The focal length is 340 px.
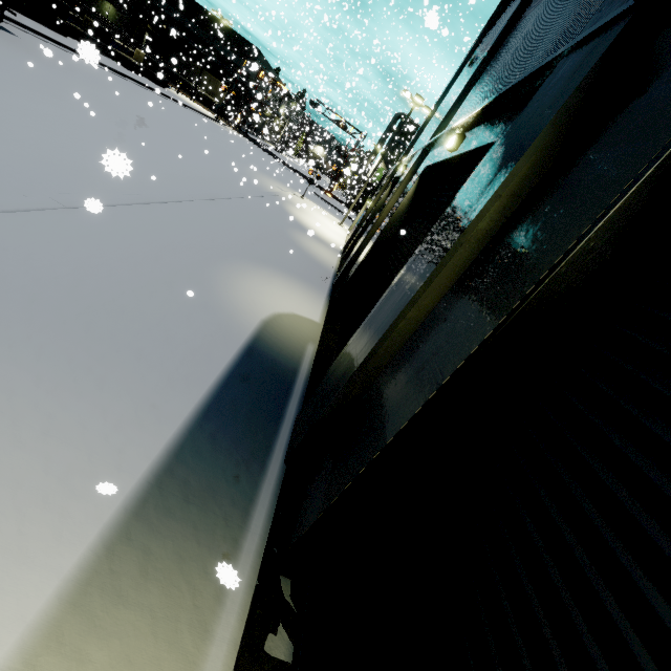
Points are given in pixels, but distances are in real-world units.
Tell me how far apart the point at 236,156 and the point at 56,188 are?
908 inches

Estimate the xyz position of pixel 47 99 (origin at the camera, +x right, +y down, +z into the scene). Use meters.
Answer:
(-9.37, -7.70, 10.92)

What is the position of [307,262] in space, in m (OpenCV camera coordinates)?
(-1.00, -2.61, 12.03)

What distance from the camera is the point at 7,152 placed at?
671 cm

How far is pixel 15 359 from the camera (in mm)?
3127

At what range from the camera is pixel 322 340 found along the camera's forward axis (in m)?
7.73

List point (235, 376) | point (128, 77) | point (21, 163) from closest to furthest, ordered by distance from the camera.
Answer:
1. point (235, 376)
2. point (21, 163)
3. point (128, 77)

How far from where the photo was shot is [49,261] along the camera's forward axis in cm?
446

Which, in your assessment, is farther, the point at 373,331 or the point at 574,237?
the point at 373,331

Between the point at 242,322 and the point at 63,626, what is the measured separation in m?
4.50

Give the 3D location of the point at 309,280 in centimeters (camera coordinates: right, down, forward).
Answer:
(-80, -171, 1045)

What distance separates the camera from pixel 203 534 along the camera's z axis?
2.86 metres

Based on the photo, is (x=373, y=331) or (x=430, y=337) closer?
(x=430, y=337)

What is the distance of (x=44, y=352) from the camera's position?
335 centimetres

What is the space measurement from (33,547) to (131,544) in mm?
579

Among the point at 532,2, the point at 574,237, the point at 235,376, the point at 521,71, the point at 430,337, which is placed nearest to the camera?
the point at 574,237

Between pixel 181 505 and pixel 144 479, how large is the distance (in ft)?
1.32

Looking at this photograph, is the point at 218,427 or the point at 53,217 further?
the point at 53,217

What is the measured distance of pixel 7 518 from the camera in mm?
2242

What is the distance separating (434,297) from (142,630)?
3.24 metres

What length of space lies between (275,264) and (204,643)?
8.56 meters

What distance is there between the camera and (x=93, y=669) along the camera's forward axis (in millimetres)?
1939

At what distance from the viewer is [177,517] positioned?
112 inches
